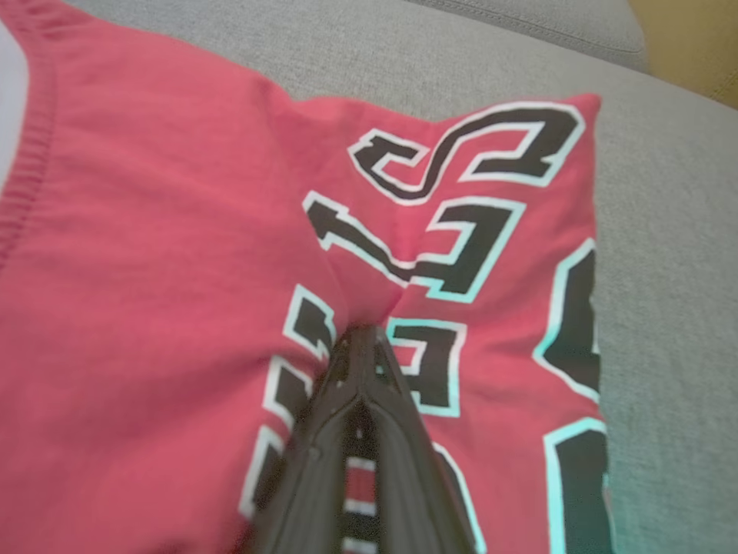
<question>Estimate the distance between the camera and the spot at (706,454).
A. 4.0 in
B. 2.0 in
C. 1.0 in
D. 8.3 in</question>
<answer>A</answer>
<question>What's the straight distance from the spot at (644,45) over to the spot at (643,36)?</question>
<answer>0.4 in</answer>
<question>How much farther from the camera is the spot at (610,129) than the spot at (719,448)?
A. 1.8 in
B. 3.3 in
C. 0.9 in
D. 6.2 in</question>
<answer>B</answer>
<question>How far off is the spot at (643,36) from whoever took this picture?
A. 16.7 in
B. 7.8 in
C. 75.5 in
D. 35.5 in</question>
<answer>A</answer>
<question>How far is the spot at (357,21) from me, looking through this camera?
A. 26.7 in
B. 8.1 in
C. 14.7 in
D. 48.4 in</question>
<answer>B</answer>
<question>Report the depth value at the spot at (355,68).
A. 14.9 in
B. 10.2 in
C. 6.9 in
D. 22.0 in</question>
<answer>C</answer>
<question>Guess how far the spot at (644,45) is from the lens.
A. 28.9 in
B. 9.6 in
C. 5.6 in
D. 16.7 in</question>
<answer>D</answer>
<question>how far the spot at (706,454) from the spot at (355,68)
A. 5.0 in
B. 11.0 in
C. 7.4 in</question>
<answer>C</answer>
